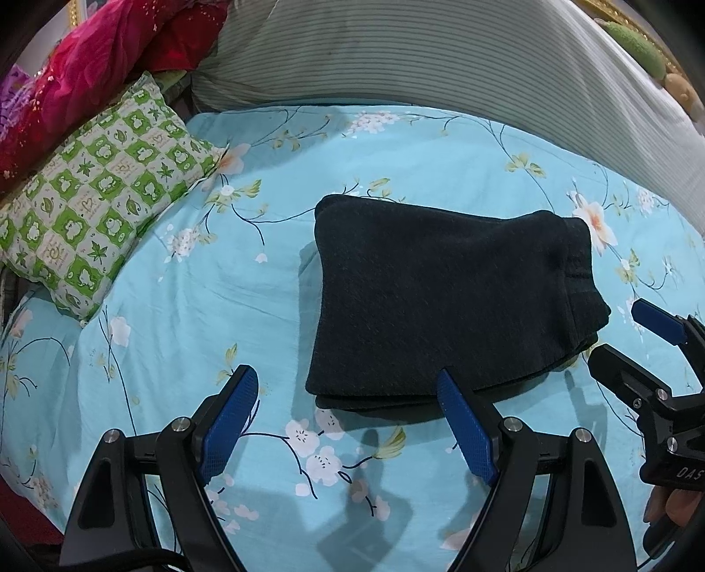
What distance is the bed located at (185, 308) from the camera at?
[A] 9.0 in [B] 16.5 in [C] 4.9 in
A
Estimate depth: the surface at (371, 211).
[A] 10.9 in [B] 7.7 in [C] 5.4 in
B
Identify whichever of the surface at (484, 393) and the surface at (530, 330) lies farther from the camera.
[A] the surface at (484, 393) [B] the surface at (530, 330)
A
